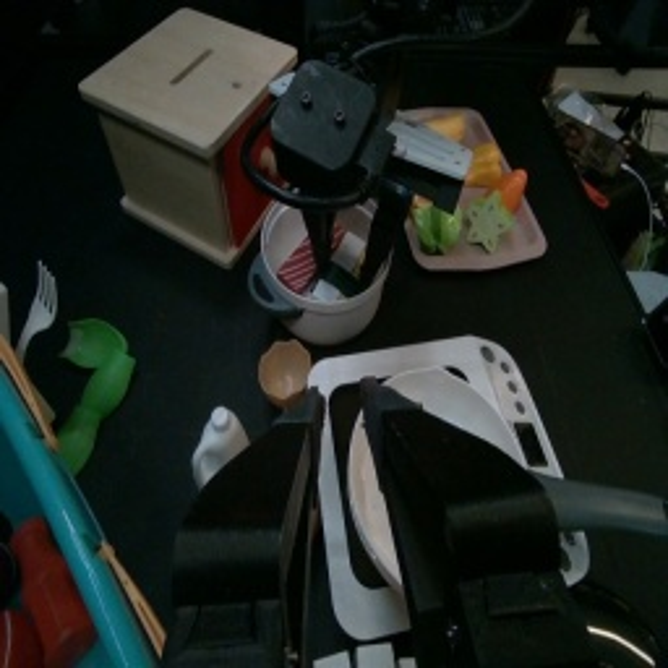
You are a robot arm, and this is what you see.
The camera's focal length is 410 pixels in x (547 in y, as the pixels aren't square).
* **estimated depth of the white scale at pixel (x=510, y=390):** 36 cm
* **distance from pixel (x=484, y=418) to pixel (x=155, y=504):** 26 cm
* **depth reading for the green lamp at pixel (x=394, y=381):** can't see any green lamp
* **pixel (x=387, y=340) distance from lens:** 39 cm
